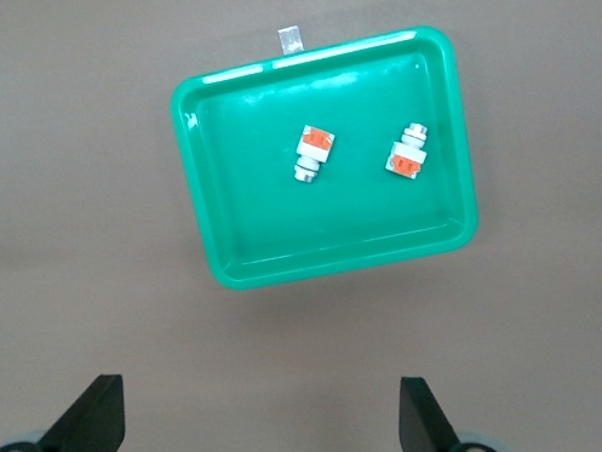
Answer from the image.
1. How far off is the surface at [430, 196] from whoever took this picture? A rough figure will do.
588 mm
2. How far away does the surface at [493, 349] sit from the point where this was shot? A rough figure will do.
638 mm
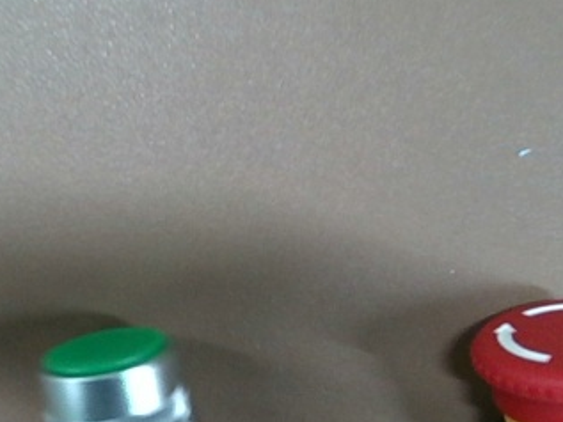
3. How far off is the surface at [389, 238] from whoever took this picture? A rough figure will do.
154 mm
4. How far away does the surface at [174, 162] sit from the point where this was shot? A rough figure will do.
141 mm
